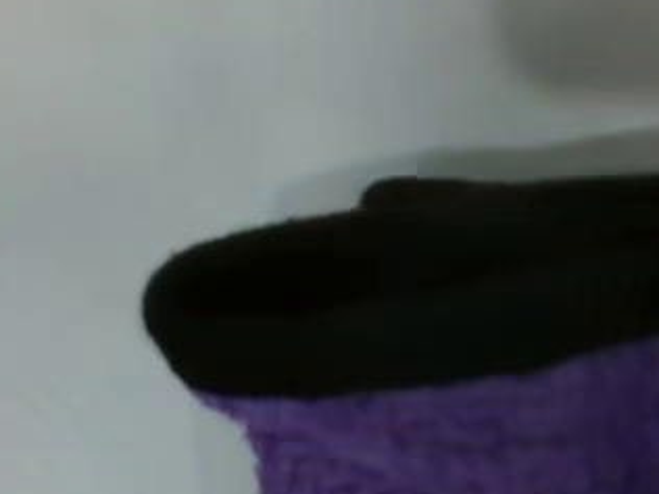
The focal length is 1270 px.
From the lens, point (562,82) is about 16 centimeters away.
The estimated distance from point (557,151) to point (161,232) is 6 centimeters.
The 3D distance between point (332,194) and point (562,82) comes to 3 centimeters.
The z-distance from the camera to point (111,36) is 18 centimeters.
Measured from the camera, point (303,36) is 17 centimeters away.
